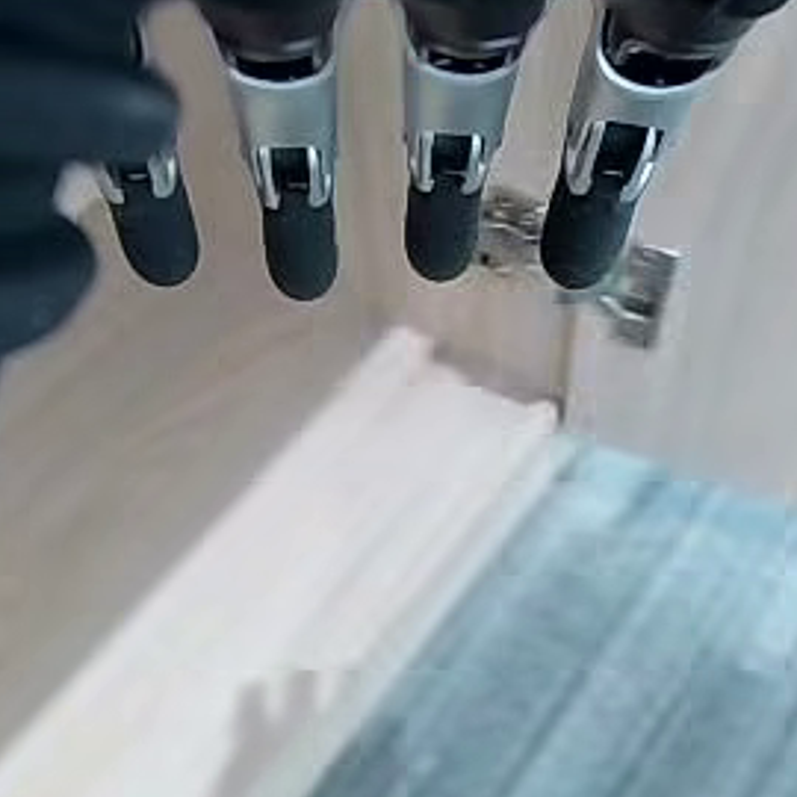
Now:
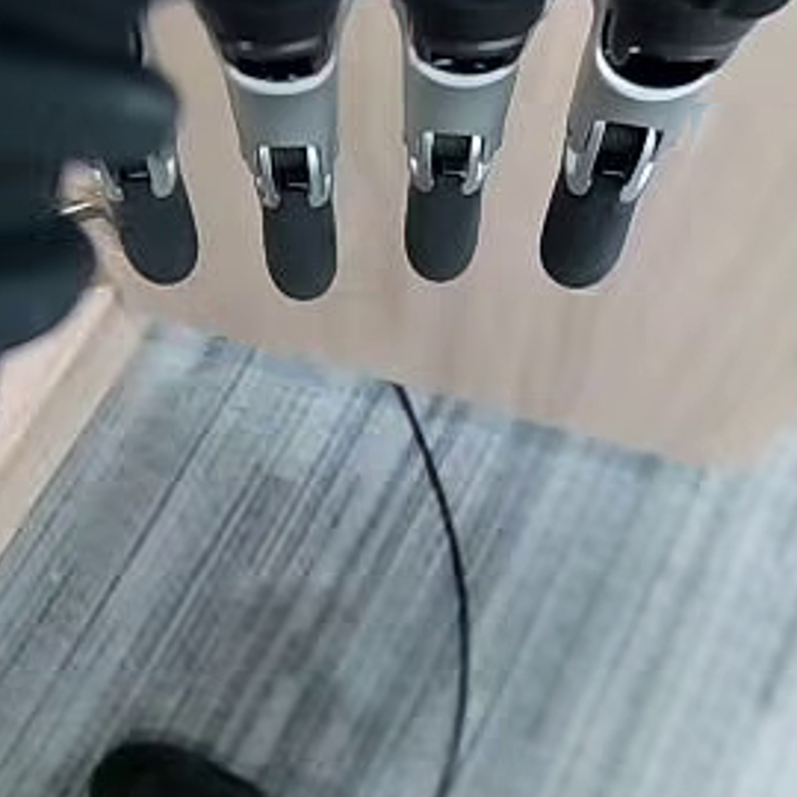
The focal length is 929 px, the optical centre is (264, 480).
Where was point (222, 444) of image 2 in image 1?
[655, 616]
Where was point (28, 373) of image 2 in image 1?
[424, 494]
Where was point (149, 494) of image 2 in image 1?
[550, 673]
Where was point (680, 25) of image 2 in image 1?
on the gripper
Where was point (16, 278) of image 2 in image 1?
on the gripper
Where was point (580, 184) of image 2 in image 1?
on the gripper
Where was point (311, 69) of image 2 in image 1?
on the gripper
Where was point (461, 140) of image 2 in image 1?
on the gripper
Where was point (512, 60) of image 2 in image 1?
on the gripper
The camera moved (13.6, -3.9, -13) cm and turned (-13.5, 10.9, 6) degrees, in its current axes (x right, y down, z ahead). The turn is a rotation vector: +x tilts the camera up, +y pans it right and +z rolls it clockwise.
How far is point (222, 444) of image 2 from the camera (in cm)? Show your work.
Same point in image 1: (655, 616)
Lens distortion: small
Without the rotation = (655, 616) rotated by (13.5, -10.9, -6) degrees = (459, 364)
Shift in x = 459 − 222 = 237 px
Pixels from centre = 459 − 264 = 195 px
Depth = (focal length × move right − pixels from centre × move ahead) ÷ shift = (929 × 13.6 − 195 × (-13)) ÷ 237 = (12634.4 − (-2535)) ÷ 237 = 15169.4 ÷ 237 = 64.0 cm
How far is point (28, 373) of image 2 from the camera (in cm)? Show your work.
Same point in image 1: (424, 494)
Lens distortion: small
Without the rotation = (424, 494) rotated by (13.5, -10.9, -6) degrees = (236, 265)
Shift in x = 236 − 28 = 208 px
Pixels from centre = 236 − 264 = -28 px
Depth = (focal length × move right − pixels from centre × move ahead) ÷ shift = (929 × 13.6 − (-28) × (-13)) ÷ 208 = (12634.4 − 364) ÷ 208 = 12270.4 ÷ 208 = 59.0 cm
